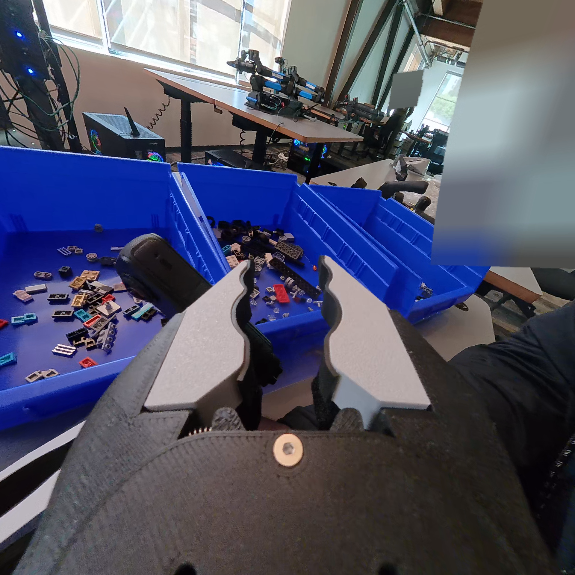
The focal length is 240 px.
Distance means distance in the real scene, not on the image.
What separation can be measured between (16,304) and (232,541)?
33.9 cm

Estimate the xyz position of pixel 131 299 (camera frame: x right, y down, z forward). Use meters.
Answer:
(-0.185, 0.014, 0.287)

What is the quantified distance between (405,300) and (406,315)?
24 mm

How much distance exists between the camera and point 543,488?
0.22m

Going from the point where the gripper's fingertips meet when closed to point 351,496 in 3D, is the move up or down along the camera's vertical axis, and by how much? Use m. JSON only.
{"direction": "down", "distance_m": 0.054}

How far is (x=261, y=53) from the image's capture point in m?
3.11

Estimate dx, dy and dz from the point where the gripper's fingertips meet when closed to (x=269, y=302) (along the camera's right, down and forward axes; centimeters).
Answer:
(-2.6, 3.7, 18.1)

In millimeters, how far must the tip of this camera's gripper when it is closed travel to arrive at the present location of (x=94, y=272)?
274

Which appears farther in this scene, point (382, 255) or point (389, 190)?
point (389, 190)

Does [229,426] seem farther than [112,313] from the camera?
No

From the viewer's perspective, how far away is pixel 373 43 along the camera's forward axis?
4803 millimetres

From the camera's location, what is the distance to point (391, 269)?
12.17 inches

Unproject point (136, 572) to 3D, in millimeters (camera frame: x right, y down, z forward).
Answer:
(-23, 43, 37)

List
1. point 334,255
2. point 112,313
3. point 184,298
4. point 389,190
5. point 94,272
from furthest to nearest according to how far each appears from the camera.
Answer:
point 389,190 > point 334,255 > point 94,272 > point 112,313 > point 184,298

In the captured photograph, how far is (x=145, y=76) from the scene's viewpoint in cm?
220.4

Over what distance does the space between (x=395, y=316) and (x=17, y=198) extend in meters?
0.44

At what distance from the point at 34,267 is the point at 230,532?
381 millimetres

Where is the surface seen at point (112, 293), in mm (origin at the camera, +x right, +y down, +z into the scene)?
(-207, 8, 285)

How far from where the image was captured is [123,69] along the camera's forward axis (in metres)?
2.04

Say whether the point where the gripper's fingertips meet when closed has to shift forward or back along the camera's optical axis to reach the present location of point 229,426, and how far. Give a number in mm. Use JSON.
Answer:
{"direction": "back", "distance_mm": 95}

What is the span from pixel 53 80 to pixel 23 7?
99.5 cm

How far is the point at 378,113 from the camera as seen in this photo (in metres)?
3.29

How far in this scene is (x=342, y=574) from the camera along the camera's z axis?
0.04 m

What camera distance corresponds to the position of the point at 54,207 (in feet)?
1.05

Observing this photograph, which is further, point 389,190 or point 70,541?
point 389,190

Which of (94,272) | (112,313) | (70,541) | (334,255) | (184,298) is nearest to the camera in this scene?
(70,541)

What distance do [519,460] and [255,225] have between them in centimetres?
47.4
